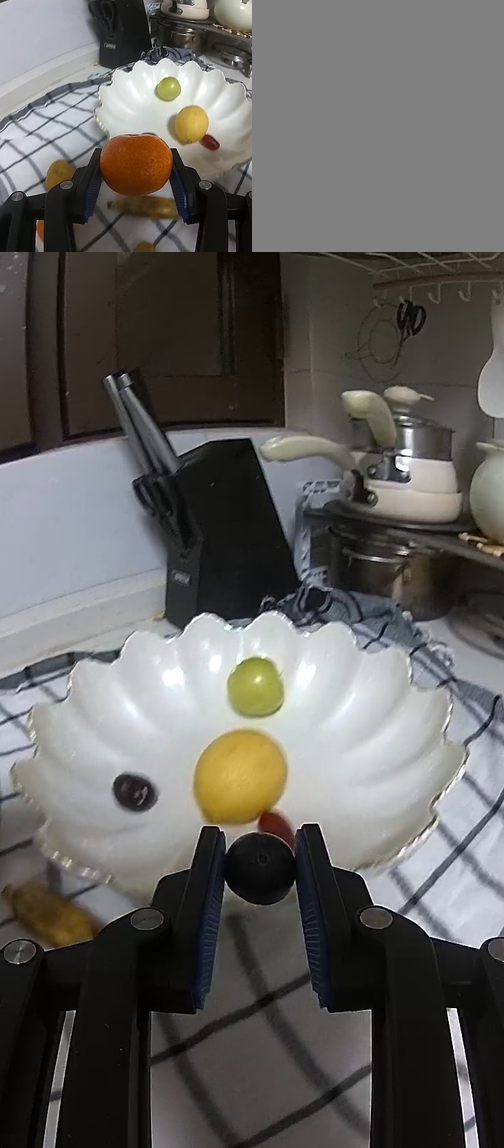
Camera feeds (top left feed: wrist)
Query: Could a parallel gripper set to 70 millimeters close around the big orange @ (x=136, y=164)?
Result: Yes
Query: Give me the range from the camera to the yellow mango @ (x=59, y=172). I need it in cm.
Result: Roughly 20.1 centimeters
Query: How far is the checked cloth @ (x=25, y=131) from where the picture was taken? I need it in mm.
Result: Roughly 291 millimeters
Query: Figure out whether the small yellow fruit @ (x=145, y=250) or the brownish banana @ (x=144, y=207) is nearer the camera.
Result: The small yellow fruit
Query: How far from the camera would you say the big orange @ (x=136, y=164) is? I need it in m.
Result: Roughly 0.087 meters
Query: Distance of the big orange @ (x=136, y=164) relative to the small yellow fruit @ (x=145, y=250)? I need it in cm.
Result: Roughly 13.6 centimeters
